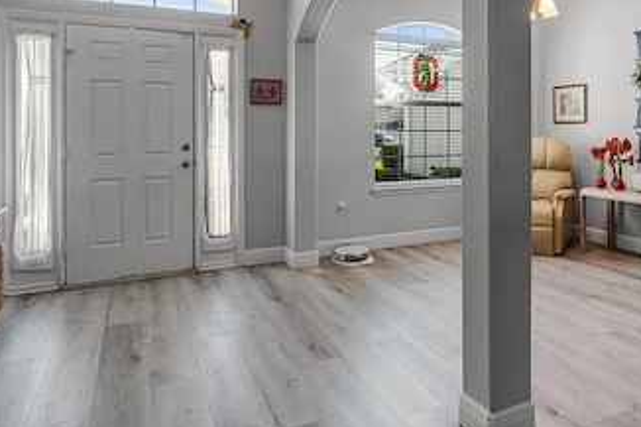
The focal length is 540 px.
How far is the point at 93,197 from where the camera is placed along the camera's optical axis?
480 centimetres

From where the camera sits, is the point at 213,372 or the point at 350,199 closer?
the point at 213,372

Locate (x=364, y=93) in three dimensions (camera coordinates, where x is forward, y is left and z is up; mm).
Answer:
(5465, -470, 1236)

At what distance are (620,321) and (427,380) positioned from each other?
58.5 inches

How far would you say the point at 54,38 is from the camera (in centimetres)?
457

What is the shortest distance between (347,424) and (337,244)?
312cm

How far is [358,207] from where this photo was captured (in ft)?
18.4

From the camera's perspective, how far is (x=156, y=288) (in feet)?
15.3

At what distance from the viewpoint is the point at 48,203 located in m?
4.75

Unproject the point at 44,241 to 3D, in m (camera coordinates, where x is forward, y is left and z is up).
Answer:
(4.78, 2.06, -0.16)

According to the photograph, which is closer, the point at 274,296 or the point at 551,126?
the point at 274,296

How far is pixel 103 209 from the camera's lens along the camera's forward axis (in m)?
4.84

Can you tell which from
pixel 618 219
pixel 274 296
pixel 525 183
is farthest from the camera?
pixel 618 219

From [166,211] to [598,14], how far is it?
15.3ft

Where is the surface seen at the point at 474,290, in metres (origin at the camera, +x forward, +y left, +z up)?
(2.20, -0.64, -0.31)

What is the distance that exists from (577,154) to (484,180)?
4237 millimetres

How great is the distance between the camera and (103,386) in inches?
119

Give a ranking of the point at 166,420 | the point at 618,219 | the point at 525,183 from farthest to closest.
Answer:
1. the point at 618,219
2. the point at 166,420
3. the point at 525,183

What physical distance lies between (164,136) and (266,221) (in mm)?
1150

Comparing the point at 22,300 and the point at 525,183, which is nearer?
the point at 525,183

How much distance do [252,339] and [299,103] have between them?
2177mm

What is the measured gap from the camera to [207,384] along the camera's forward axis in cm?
294

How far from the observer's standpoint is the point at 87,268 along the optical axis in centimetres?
486
